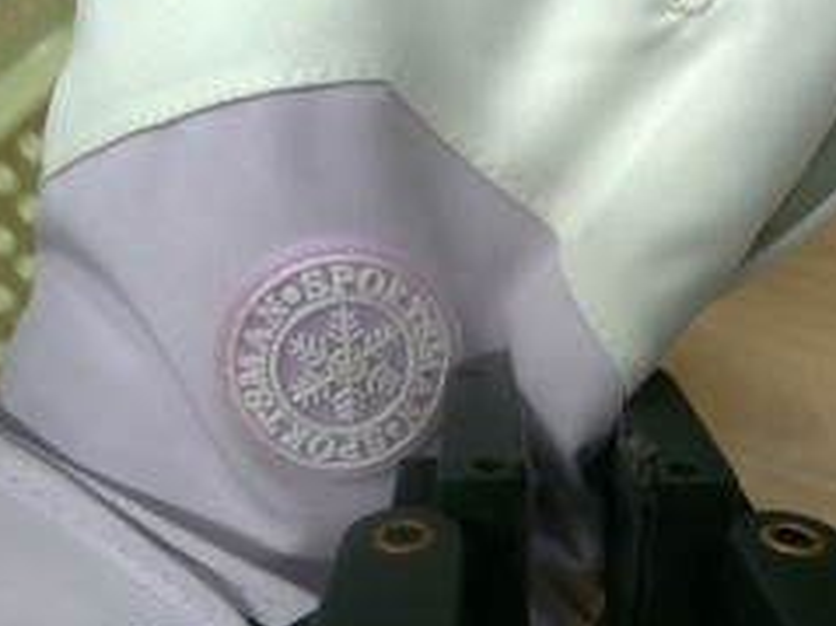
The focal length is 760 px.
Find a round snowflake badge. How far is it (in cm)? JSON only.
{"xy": [337, 358], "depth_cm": 9.0}
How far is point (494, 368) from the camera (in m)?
0.094
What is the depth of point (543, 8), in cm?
8.5
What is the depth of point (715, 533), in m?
0.078
